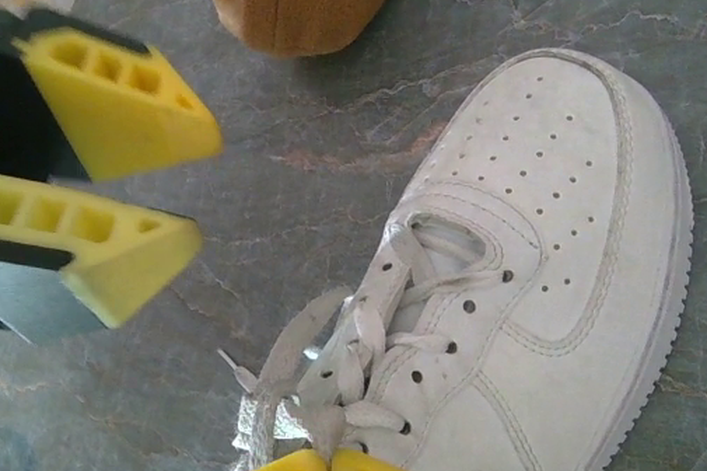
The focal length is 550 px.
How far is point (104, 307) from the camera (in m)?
0.156
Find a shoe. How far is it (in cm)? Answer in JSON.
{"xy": [493, 356], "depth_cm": 15.7}
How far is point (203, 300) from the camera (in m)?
0.328
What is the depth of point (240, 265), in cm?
31.5
